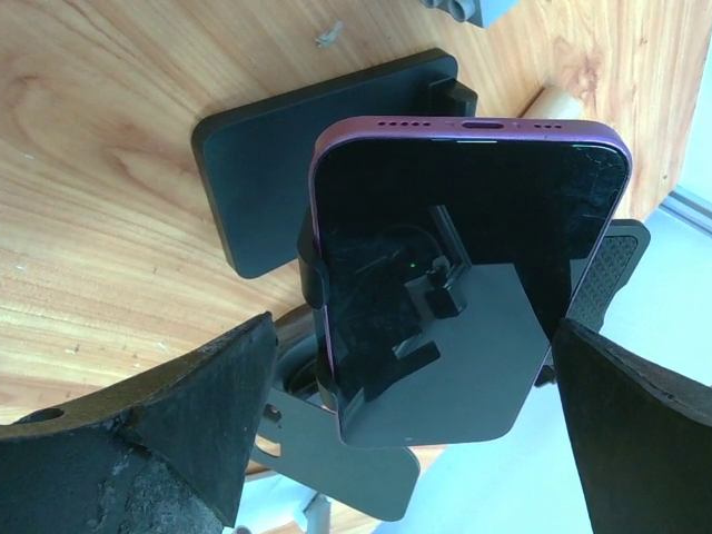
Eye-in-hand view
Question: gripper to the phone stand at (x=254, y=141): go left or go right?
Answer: Looks like left.

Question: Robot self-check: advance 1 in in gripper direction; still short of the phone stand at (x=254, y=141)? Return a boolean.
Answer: True

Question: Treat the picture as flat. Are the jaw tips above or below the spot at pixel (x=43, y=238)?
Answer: In the picture, the jaw tips are below the spot at pixel (x=43, y=238).

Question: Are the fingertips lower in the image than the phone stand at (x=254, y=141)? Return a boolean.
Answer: True.

